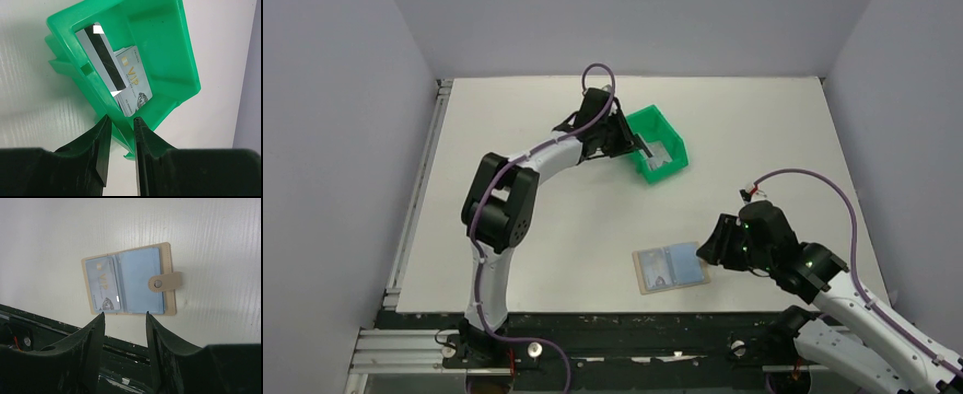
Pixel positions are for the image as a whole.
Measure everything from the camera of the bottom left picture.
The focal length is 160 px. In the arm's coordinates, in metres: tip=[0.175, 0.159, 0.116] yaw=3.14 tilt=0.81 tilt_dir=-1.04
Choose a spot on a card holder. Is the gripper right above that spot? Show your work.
Card holder: at (138, 279)
Going straight down, the gripper lands at: (159, 298)
Offset right in the picture ~ -0.031 m
Offset up in the picture ~ 0.026 m
Picture right, in the arm's axes = (cos(yaw), sin(yaw)) = (cos(3.14), sin(3.14)) = (-1.000, 0.002)
Picture up, in the arm's axes = (-sin(yaw), cos(yaw)) = (-0.002, -1.000)
Move = offset right * picture right + offset up * picture up = -0.031 * (-1.000, 0.002) + 0.026 * (-0.002, -1.000) = (0.031, -0.026) m
New position = tip + move = (0.175, 0.159) + (0.031, -0.026) = (0.206, 0.133) m
Length of the move = sqrt(0.031**2 + (-0.026)**2) = 0.040 m
Lined up (within 0.02 m)? 0.040 >= 0.02, so no
